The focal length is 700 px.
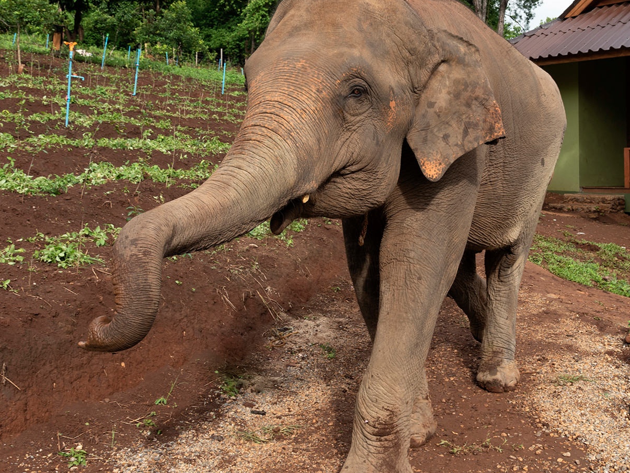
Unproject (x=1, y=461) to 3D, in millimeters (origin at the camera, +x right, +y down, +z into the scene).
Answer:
(-1632, 1181, 3893)

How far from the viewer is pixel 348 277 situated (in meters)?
8.24

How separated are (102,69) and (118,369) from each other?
56.2 feet

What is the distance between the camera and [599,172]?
16081 mm

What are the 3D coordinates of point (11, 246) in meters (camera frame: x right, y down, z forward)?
(-2.37, 0.07, 5.79)

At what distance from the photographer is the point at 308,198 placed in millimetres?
2910

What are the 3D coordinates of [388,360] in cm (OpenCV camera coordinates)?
(36, 61, 340)

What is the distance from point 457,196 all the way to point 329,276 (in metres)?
4.48

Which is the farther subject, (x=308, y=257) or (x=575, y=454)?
(x=308, y=257)

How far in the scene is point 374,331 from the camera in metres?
4.41

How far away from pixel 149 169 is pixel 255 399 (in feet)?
18.2

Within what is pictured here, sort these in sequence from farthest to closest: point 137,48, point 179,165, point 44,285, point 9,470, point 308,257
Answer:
point 137,48 → point 179,165 → point 308,257 → point 44,285 → point 9,470

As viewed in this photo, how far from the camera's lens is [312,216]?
305cm

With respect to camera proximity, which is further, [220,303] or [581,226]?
[581,226]

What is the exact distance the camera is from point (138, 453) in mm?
4055

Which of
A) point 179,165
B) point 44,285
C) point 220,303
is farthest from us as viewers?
point 179,165

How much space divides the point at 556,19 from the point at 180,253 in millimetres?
17498

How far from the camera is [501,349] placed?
5112 millimetres

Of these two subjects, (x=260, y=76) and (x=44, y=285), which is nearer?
(x=260, y=76)

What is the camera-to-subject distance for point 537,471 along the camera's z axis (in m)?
3.94

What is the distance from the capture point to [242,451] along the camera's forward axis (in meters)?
4.10

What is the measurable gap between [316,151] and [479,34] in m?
1.87

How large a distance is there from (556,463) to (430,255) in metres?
1.62
